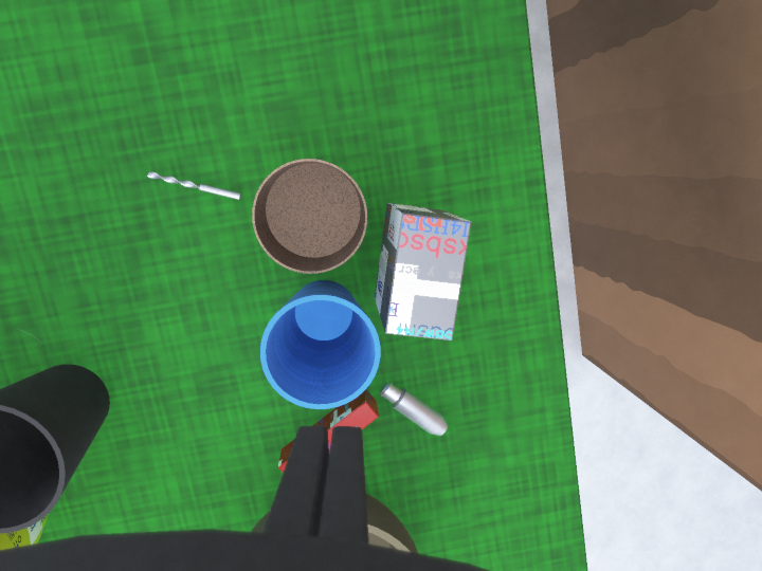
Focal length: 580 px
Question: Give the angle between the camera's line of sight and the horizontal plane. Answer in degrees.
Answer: 78 degrees

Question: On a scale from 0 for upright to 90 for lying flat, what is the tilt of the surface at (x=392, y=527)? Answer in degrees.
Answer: 3 degrees

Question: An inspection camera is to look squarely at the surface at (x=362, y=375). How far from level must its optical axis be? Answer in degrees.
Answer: 7 degrees

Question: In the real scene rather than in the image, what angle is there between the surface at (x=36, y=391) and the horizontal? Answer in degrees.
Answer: 83 degrees

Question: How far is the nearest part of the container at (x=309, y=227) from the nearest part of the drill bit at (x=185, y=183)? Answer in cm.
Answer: 1.7 cm

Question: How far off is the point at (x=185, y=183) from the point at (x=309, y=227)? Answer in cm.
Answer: 8.6 cm

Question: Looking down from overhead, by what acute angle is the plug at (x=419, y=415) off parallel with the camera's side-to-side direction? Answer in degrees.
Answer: 38 degrees

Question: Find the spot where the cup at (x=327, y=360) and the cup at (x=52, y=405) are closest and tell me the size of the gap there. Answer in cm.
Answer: 11.8 cm

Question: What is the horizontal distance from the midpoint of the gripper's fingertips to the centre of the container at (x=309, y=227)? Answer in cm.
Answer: 2.2 cm

